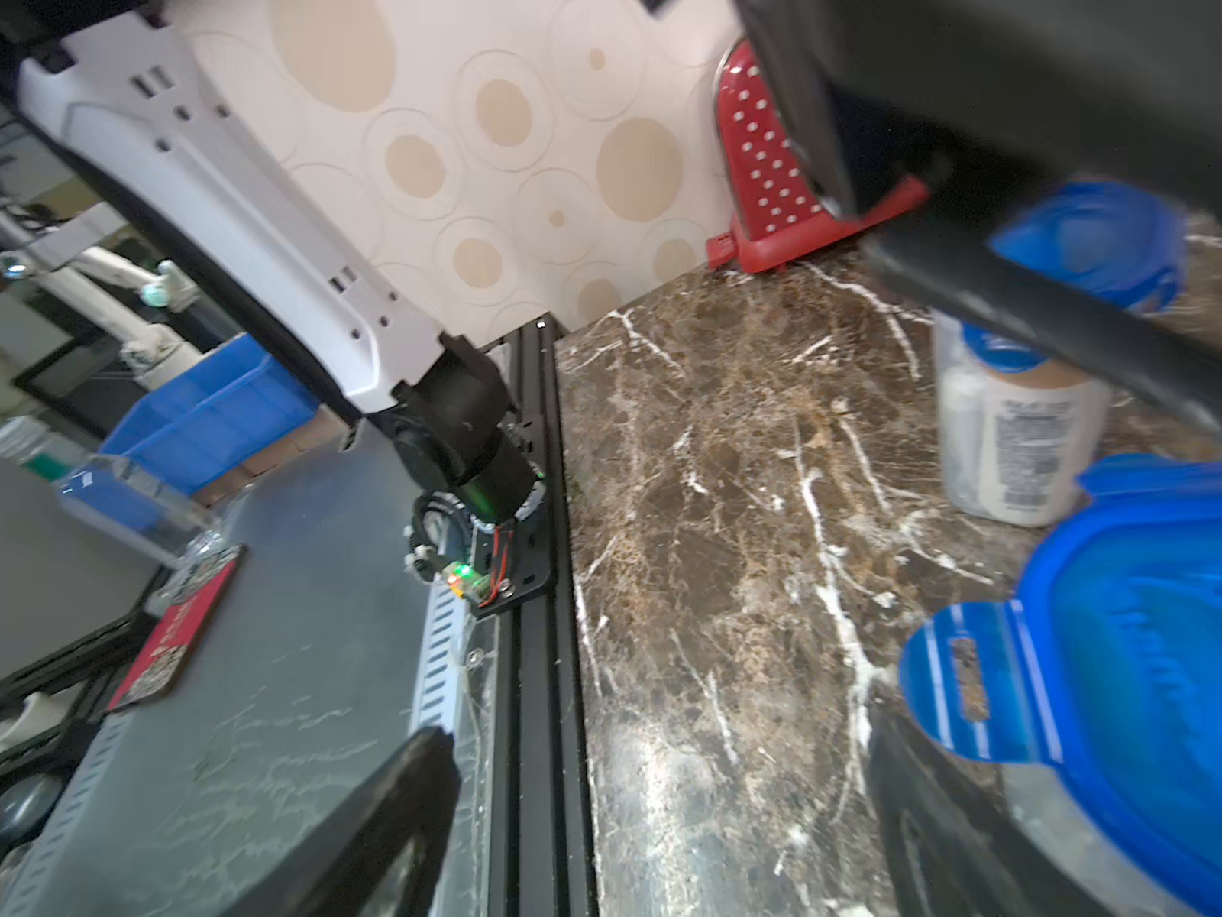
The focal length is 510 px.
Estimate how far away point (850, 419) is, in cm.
37.8
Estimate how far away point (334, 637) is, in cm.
44.6
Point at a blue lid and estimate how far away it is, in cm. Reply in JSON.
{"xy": [1191, 644], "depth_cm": 11.2}
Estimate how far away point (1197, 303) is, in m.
0.328
